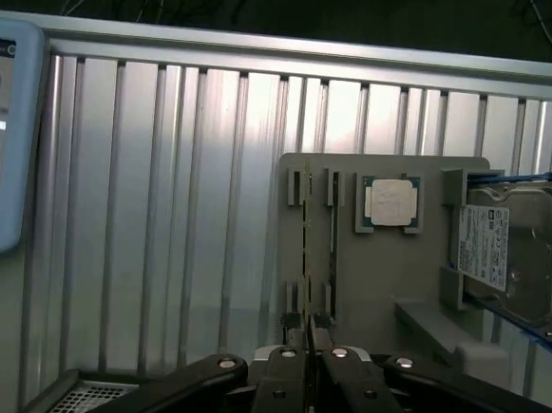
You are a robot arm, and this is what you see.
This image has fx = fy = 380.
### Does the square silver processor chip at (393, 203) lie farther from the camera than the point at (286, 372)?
Yes.

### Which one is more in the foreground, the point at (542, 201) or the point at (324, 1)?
The point at (542, 201) and the point at (324, 1) differ in depth, and the closer of them is the point at (542, 201).

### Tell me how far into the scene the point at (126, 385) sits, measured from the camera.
Seen from the camera, the point at (126, 385) lies at a depth of 36.7 cm.

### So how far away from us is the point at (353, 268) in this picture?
From the lens, the point at (353, 268) is about 36.3 cm away.

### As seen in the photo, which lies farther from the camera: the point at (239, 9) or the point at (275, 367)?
Comparing the point at (275, 367) and the point at (239, 9), the more distant object is the point at (239, 9).

